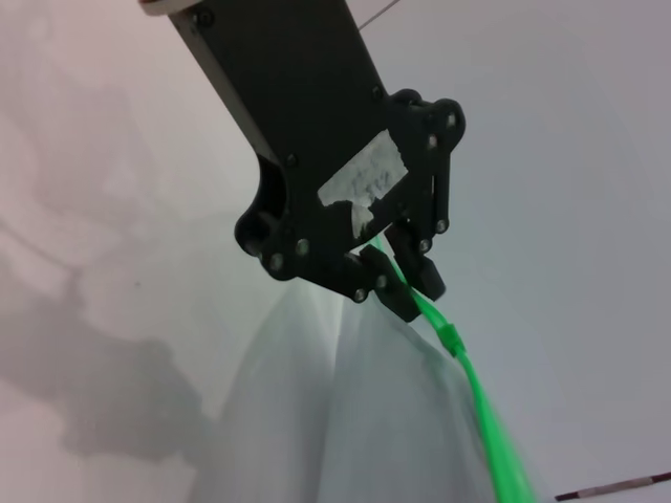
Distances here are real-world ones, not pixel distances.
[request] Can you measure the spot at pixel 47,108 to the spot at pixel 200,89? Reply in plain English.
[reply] It comes to 4.8 inches.
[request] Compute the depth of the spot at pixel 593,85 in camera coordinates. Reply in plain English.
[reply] I'd estimate 18.0 inches.
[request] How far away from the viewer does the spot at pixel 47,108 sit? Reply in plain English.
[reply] That's 12.8 inches.
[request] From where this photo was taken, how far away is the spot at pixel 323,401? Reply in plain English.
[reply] It's about 16.1 inches away.
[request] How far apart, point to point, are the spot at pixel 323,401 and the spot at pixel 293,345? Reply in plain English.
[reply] 1.6 inches
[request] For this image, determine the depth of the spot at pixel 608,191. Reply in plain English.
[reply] The depth is 17.1 inches.
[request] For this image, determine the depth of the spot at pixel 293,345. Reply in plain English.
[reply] Close to 16.0 inches.
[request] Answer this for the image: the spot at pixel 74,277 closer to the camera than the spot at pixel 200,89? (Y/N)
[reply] Y.
